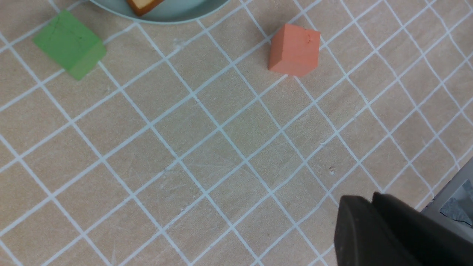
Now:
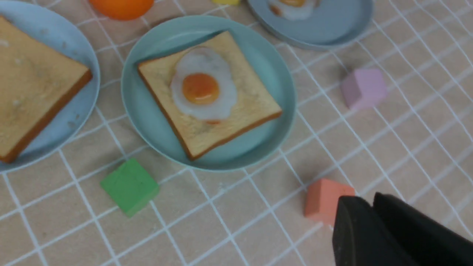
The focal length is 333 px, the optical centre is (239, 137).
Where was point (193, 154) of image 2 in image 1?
[138, 6]
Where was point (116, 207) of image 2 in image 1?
[62, 70]
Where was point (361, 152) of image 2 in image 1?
out of view
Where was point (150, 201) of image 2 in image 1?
[99, 62]
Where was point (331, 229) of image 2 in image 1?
[296, 79]
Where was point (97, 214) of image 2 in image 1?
[41, 79]
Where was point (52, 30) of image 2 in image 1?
out of view
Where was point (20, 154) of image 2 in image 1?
out of view
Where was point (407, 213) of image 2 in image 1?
on the gripper
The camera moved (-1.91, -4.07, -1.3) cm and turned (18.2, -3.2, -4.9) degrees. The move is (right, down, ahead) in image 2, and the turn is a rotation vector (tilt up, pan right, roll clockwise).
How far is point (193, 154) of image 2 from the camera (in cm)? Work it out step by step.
Same point in image 1: (138, 6)
Lens distortion: small
With the camera's turn undone = (138, 6) rotated by (-18.2, 3.2, 4.9) degrees = (171, 112)
Parallax in y = 112 - 154 = -42 px
Pixels from centre = 112 - 137 = -25 px
Depth = (focal length * move down - pixels from centre * move ahead) / parallax = (333 * (-4.07) - (-25) * (-1.3)) / (-42) = (-1355.31 - 32.5) / (-42) = -1387.81 / (-42) = 33.0 cm
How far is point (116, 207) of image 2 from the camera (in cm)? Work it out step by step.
Same point in image 1: (62, 70)
Lens distortion: small
With the camera's turn undone = (62, 70) rotated by (-18.2, 3.2, 4.9) degrees = (90, 164)
Parallax in y = 164 - 207 = -43 px
Pixels from centre = 164 - 137 = 27 px
Depth = (focal length * move down - pixels from centre * move ahead) / parallax = (333 * (-4.07) - 27 * (-1.3)) / (-43) = (-1355.31 - (-35.1)) / (-43) = -1320.21 / (-43) = 30.7 cm
